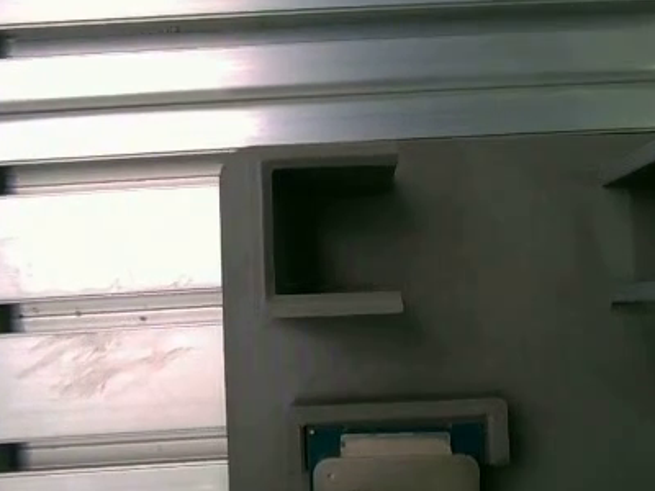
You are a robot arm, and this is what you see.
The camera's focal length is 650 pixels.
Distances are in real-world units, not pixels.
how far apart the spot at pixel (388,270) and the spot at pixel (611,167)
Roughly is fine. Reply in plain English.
Going straight from the spot at pixel (388,270) to the spot at pixel (611,167) covers 3 in.
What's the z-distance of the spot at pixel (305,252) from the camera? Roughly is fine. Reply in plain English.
The distance from the camera to the spot at pixel (305,252) is 7 in.
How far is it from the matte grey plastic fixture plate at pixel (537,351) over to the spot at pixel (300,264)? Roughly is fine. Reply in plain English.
Measured point to point, the matte grey plastic fixture plate at pixel (537,351) and the spot at pixel (300,264) are 3 in apart.
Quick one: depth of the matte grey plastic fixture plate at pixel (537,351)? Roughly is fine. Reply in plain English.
Along the camera's viewing axis, the matte grey plastic fixture plate at pixel (537,351) is 7 in out.
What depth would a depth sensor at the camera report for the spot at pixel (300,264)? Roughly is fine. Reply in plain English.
The range from the camera to the spot at pixel (300,264) is 7 in.
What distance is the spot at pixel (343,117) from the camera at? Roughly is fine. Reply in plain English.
The spot at pixel (343,117) is at a depth of 8 in.
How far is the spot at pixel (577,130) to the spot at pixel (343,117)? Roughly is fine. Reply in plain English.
The actual distance between the spot at pixel (577,130) and the spot at pixel (343,117) is close to 3 in.
